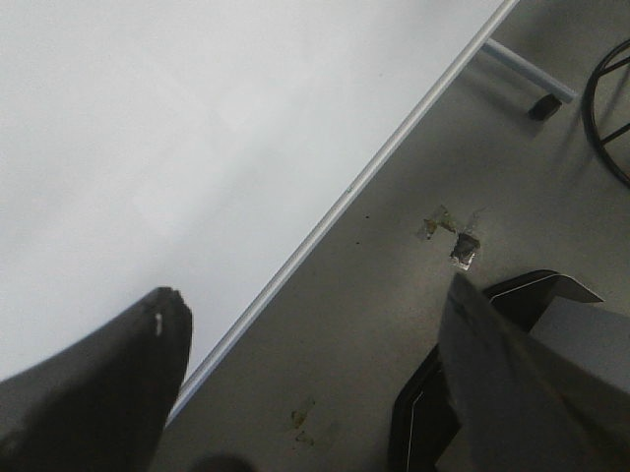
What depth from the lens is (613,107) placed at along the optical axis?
46.18 inches

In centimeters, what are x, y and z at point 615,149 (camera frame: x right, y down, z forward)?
(70.5, -15.1, 114.4)

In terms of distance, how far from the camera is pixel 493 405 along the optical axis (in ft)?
0.299

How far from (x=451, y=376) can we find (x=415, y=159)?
108.6 centimetres

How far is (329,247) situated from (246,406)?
39.1cm

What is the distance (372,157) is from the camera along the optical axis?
1.544ft

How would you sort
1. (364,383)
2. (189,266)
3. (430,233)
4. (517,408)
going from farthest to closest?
(430,233), (364,383), (189,266), (517,408)

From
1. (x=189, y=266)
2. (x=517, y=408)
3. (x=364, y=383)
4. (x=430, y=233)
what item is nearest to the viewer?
(x=517, y=408)

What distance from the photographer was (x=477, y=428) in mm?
99

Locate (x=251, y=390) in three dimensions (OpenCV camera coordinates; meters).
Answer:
(-0.140, 0.385, 1.055)

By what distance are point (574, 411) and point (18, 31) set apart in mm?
287

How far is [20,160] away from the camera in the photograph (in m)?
0.273

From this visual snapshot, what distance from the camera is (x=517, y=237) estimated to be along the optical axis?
3.628 feet

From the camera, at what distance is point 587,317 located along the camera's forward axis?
76.8cm

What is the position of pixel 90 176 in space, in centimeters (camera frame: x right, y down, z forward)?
(-14.0, -2.3, 30.1)

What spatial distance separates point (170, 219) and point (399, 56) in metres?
0.248

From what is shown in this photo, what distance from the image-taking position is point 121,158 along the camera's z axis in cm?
30.9

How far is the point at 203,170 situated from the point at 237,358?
0.809m

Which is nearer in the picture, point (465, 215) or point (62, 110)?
point (62, 110)

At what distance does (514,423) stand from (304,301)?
1.028 meters

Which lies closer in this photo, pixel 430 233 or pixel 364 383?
pixel 364 383

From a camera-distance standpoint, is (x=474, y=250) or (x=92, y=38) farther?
(x=474, y=250)

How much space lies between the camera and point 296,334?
107.9cm
